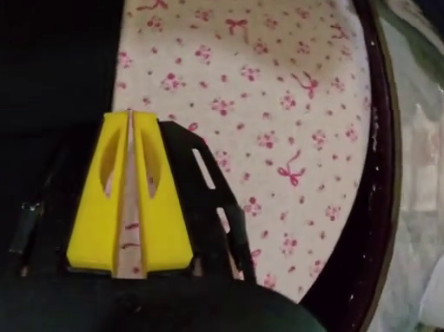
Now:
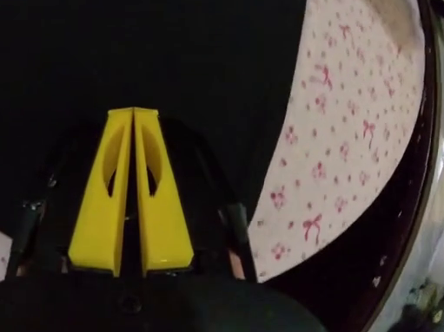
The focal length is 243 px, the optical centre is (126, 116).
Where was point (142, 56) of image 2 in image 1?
out of view
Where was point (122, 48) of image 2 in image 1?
out of view
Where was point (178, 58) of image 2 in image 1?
out of view
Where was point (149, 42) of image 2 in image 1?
out of view
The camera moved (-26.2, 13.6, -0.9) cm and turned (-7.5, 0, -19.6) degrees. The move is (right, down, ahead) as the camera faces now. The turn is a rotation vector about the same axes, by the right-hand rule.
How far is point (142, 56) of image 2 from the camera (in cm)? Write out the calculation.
In image 1: out of view, so can't triangulate
Estimated depth ≈ 23.2 cm
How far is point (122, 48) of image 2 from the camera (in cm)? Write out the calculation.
In image 1: out of view, so can't triangulate
Estimated depth ≈ 23.3 cm
